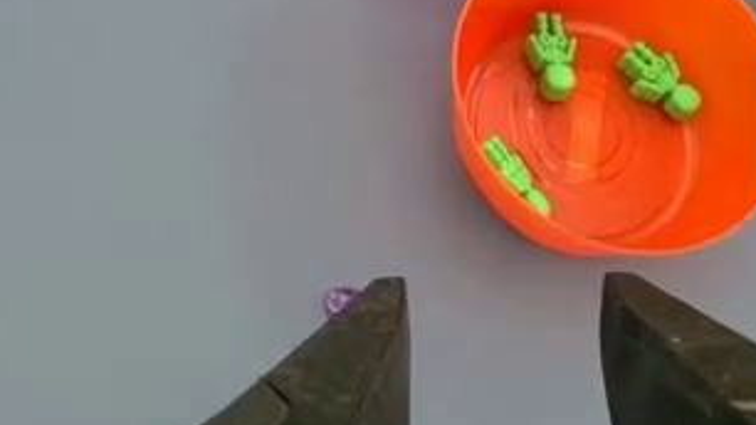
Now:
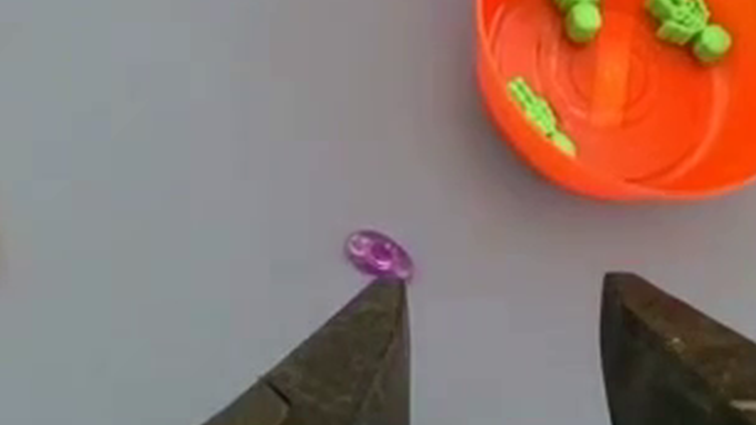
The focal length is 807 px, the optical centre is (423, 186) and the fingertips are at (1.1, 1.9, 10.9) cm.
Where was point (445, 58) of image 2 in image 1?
[423, 118]
